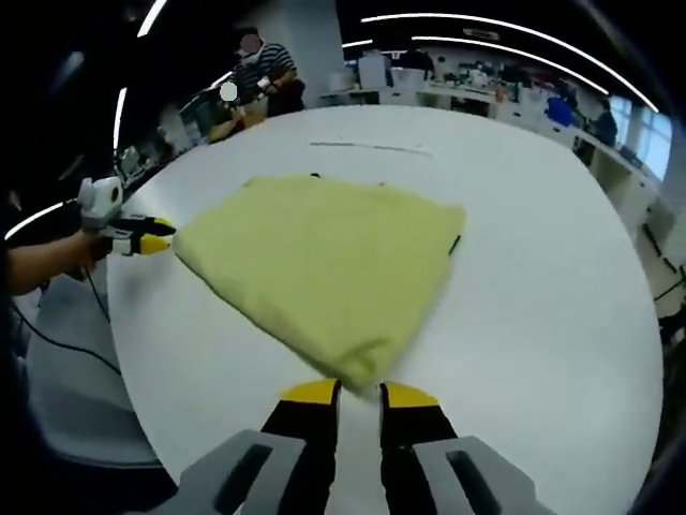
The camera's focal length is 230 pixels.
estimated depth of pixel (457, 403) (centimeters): 11.6
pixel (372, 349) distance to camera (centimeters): 13.8
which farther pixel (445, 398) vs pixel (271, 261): pixel (271, 261)
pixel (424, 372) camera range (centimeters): 13.4
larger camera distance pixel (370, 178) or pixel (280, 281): pixel (370, 178)
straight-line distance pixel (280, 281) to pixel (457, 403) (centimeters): 16.7
